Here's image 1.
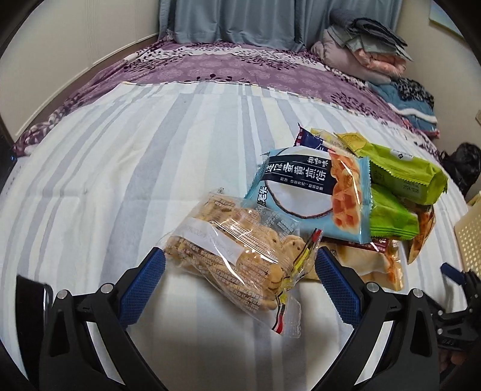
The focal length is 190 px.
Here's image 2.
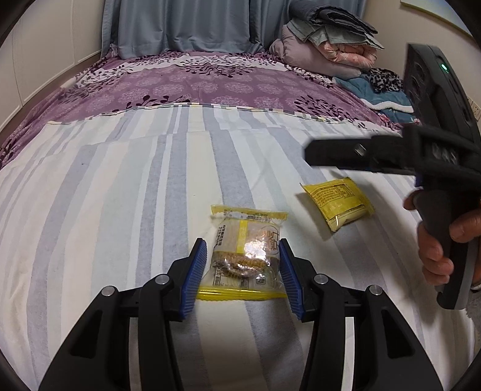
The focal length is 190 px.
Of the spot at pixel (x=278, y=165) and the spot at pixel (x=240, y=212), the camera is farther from the spot at pixel (x=278, y=165).
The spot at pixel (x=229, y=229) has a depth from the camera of 5.0 inches.
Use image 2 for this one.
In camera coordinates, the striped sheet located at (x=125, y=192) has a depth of 6.1 inches.
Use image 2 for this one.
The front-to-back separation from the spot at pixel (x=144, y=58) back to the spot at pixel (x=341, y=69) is 4.5 inches.
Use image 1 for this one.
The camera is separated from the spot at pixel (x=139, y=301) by 2.7 inches.
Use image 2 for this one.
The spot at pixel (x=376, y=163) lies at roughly 3.3 inches from the camera.
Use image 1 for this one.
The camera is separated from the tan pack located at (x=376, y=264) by 4.3 inches.
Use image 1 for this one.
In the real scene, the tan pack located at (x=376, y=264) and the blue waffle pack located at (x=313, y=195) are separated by 3.2 inches, point to point.
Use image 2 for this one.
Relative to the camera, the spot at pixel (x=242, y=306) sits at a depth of 4.0 inches.
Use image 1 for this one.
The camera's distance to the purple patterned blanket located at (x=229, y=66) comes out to 24.4 inches.
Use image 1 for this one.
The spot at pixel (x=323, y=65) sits 34.9 inches from the camera.
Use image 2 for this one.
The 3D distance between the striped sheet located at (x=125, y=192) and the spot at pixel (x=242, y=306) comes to 5.6 inches.
